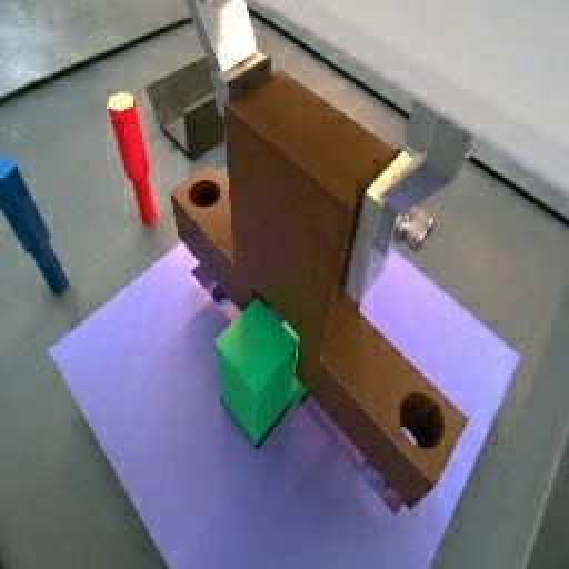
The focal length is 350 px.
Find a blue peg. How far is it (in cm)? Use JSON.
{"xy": [32, 223], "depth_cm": 26.1}
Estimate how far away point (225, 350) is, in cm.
17.3
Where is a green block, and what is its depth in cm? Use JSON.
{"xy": [258, 367], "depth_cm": 16.9}
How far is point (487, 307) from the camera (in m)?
0.332
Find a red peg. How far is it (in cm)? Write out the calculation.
Position in the image: (132, 152)
Edge pixels: (123, 162), (146, 156)
Apparent span = sqrt((146 - 123)**2 + (162 - 156)**2) = 24 px
Physical span ~ 2.0 cm
Depth = focal length * physical span / apparent span = 350 * 2.0 / 24 = 29.2 cm
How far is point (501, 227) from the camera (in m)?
0.384
